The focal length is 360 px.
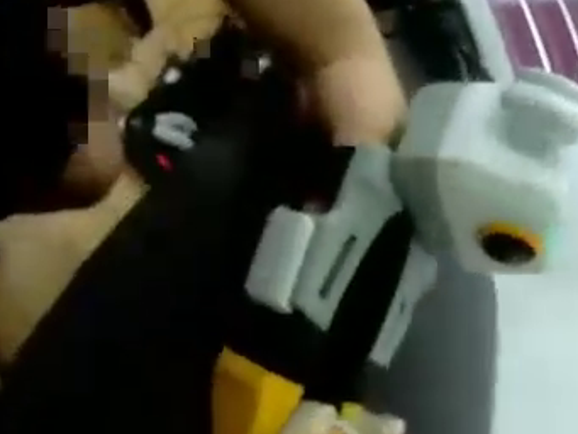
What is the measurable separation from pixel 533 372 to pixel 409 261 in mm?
670

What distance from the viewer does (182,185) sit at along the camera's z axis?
0.455ft

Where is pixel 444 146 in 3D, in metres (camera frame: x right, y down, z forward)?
(0.053, -0.026, 0.117)

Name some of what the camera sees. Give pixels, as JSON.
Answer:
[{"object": "earphone", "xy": [356, 424]}]

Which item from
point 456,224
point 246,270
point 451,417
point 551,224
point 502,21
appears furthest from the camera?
point 502,21

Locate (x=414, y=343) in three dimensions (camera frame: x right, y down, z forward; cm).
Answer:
(10.6, 10.7, 27.8)

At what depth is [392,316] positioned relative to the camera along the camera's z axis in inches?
6.14

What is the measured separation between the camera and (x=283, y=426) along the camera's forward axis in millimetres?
115

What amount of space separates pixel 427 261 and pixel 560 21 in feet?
2.091

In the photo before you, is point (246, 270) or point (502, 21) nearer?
point (246, 270)

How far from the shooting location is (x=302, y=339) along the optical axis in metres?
0.118

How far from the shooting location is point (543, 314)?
2.119 feet

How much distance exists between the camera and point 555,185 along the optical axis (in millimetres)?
102

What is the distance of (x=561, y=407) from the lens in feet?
1.516

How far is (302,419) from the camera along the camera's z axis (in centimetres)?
11.4

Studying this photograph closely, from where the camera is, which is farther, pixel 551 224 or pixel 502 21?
pixel 502 21

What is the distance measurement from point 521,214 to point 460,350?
36.1cm
